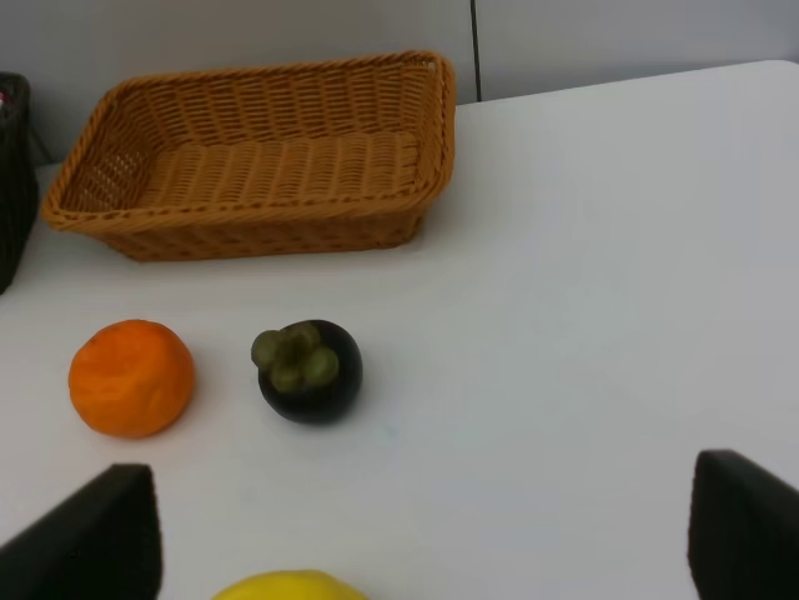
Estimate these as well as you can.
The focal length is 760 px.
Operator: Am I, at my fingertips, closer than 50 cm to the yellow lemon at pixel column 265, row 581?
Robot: Yes.
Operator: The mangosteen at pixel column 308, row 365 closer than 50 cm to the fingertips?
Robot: Yes.
